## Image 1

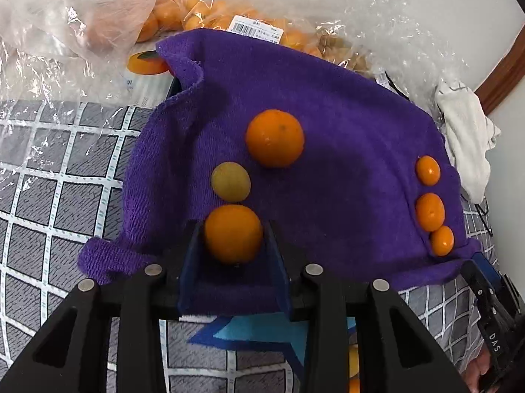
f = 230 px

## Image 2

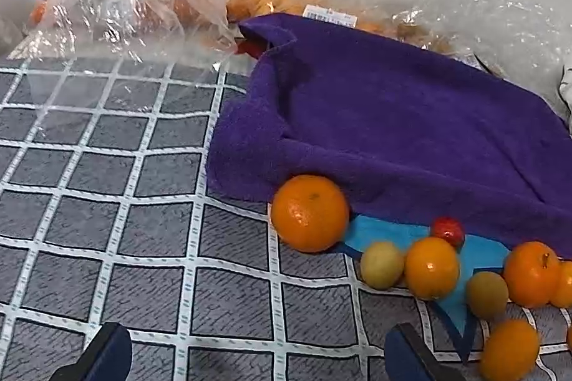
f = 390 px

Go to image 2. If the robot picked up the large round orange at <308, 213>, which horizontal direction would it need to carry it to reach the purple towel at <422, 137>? right
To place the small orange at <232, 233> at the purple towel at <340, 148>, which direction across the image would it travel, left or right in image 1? right
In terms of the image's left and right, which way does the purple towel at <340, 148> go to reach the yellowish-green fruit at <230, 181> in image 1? left
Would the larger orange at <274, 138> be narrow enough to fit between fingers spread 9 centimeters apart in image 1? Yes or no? yes
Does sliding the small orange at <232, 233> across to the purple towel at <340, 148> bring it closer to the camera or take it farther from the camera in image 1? farther
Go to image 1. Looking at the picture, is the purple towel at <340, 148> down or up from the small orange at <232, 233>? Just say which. up
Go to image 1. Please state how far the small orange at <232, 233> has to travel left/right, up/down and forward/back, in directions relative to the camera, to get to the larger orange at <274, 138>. 2.7 centimeters to the right, 5.1 centimeters up, 3.6 centimeters forward
